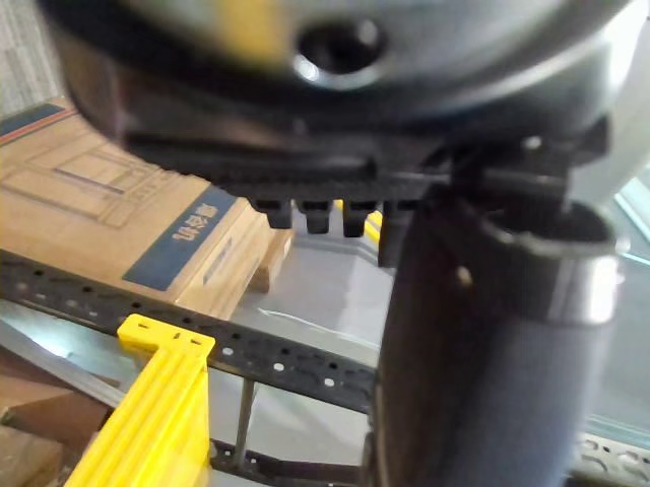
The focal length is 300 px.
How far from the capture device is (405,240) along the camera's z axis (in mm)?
64

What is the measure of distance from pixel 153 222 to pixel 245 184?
1.998 ft

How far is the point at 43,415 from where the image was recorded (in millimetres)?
399

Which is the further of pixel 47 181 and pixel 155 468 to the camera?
pixel 47 181

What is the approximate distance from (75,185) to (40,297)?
381 mm

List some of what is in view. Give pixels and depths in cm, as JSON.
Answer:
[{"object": "perforated rail", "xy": [285, 355], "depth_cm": 34.9}, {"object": "yellow bracket", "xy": [152, 407], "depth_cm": 27.4}]

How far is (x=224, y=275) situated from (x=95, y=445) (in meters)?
0.45

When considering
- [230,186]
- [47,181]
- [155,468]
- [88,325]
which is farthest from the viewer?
[47,181]

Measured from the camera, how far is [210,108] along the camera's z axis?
4.6 cm

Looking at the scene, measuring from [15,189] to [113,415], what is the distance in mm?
556

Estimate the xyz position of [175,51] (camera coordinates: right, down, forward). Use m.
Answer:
(-0.022, -0.029, 0.042)

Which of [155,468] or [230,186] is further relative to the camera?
[155,468]

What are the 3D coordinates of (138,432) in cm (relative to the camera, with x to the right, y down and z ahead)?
(-16.8, 14.3, 25.8)

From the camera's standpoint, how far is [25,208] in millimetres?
523

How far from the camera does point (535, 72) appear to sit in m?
0.04

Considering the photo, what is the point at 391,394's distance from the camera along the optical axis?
64 mm

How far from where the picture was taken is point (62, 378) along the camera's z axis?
17.57 inches

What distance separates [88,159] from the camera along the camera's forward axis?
65.2 cm
